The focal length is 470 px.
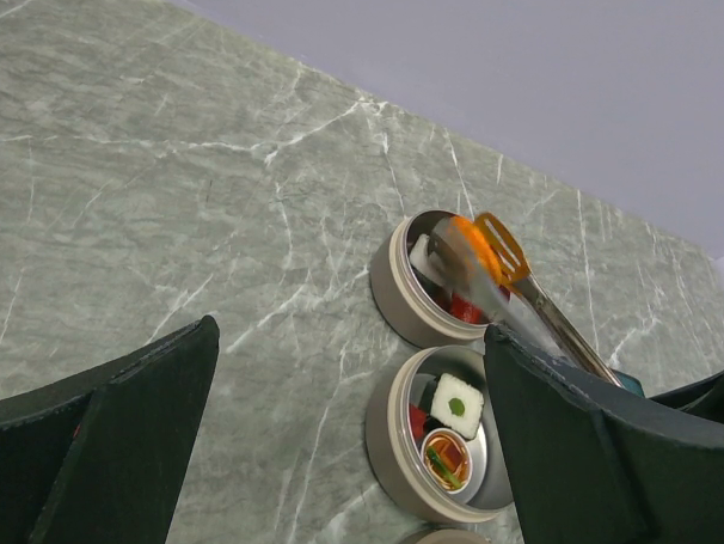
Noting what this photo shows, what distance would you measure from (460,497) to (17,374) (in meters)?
0.285

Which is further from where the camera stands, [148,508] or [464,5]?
[464,5]

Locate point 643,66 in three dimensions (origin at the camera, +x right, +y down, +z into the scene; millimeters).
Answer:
(319, -233, 522)

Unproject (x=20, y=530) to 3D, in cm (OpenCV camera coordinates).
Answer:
(-5.1, 3.9, 7.0)

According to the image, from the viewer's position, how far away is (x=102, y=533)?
0.288 feet

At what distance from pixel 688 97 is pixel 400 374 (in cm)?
52.6

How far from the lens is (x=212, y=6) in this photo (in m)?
0.456

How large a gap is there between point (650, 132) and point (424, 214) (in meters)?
0.409

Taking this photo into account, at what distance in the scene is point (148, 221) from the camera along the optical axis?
0.327 meters

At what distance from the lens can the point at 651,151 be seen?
2.057 ft

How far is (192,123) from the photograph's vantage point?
0.389 metres

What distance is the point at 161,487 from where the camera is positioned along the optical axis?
11.2 cm

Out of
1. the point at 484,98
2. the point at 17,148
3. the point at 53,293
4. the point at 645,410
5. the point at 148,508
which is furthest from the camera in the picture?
the point at 484,98

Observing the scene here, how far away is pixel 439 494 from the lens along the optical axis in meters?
0.277

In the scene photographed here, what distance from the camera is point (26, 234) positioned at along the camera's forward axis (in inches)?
11.19

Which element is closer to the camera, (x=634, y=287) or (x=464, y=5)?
(x=464, y=5)

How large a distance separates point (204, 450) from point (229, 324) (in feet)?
0.271

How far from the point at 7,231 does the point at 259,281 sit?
6.13 inches

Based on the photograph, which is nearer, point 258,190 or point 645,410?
point 645,410

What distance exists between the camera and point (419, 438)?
31.3 centimetres

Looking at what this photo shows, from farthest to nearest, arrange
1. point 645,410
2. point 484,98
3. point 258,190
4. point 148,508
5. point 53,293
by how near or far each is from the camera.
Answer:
point 484,98 → point 258,190 → point 53,293 → point 148,508 → point 645,410

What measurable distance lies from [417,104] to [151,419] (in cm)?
52.0

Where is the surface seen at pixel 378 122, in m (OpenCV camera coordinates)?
(0.018, -0.164, 0.515)
